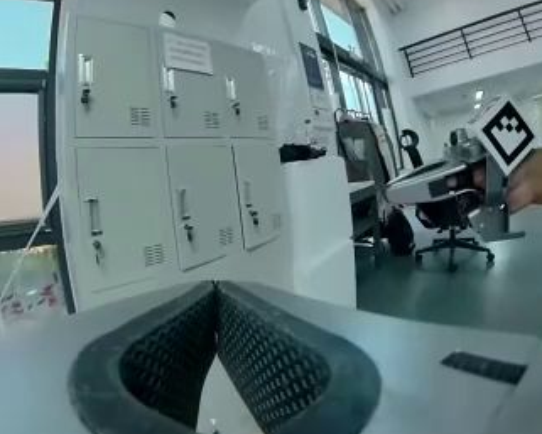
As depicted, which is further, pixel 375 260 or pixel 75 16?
pixel 375 260

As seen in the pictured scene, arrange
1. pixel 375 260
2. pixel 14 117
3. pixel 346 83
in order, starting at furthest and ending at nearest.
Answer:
pixel 346 83, pixel 375 260, pixel 14 117

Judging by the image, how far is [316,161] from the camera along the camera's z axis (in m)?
1.380

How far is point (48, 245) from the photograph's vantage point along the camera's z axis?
1075 millimetres

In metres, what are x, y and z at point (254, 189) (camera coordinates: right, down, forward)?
(-0.072, -0.117, 1.125)

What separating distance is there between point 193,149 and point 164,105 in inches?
7.66

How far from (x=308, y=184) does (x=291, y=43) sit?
5.682ft

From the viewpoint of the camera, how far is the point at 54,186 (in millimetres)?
1052

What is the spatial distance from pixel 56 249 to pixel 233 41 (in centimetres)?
187.4

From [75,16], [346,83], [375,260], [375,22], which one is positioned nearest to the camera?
[75,16]

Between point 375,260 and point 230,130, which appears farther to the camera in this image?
point 375,260

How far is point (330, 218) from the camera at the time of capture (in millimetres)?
1506

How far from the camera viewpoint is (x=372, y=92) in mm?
4618

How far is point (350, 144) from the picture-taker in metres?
2.699

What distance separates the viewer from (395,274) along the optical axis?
2311mm

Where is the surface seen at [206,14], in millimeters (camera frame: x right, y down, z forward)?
(-407, -1453, 1430)

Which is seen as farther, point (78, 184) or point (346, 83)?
point (346, 83)

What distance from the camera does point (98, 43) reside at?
578mm

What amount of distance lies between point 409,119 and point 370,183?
4455mm

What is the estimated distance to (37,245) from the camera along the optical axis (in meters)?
1.032

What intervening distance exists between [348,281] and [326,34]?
3.535m

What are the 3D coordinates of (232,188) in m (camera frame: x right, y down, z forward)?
(-0.156, -0.115, 1.031)

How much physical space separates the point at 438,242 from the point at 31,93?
3555 millimetres
